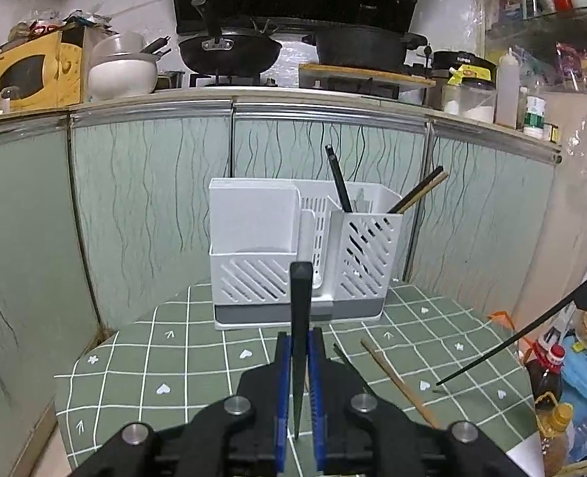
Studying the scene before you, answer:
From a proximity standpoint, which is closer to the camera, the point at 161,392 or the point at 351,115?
the point at 161,392

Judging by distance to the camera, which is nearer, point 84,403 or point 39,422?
point 84,403

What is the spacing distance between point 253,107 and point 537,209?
2.677 feet

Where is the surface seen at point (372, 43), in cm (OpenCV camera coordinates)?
(22.6, -57.4, 81.0)

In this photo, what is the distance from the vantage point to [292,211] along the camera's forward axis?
0.386m

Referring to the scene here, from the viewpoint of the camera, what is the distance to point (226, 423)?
69 millimetres

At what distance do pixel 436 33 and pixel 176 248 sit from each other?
50.75 inches

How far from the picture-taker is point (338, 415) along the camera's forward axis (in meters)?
0.073

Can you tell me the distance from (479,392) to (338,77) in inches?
35.56

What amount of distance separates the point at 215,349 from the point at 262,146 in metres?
0.481

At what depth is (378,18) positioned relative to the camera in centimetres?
99.3

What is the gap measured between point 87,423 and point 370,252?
1.275 feet

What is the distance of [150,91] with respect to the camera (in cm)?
72.0

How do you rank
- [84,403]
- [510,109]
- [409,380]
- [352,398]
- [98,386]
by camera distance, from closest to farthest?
[352,398] < [84,403] < [98,386] < [409,380] < [510,109]

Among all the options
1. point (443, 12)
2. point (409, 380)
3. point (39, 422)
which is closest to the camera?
point (409, 380)

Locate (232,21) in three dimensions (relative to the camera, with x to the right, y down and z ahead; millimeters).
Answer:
(-195, -707, 871)

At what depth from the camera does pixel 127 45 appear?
2.112 ft

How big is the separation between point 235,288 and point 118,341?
6.75 inches

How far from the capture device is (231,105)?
2.219ft

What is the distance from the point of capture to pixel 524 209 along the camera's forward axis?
0.744 metres

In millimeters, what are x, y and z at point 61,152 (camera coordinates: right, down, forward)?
(-599, -235, 667)

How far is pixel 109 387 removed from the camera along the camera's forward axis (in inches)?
11.38

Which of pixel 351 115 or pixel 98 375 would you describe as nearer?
pixel 98 375
